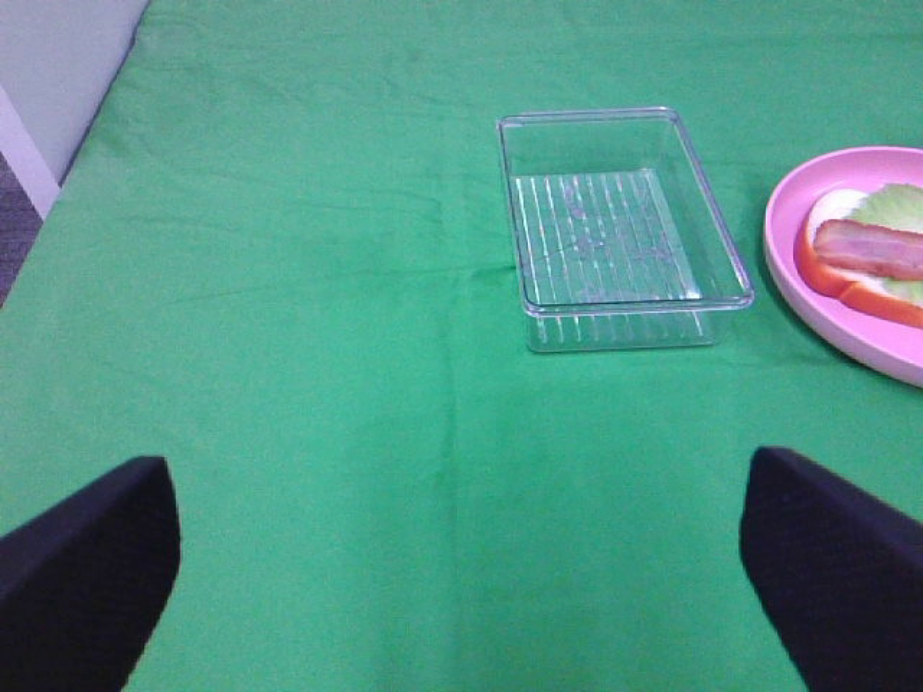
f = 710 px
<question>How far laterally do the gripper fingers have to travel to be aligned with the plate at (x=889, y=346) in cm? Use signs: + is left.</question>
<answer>-26.7</answer>
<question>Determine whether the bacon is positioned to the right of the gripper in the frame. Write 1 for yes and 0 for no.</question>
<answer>1</answer>
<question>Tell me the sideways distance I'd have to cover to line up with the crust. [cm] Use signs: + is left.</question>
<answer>-23.7</answer>
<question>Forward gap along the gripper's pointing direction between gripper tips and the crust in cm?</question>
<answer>33.7</answer>
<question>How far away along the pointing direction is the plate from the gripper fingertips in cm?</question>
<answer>29.8</answer>
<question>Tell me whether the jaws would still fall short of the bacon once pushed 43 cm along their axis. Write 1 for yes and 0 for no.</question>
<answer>0</answer>
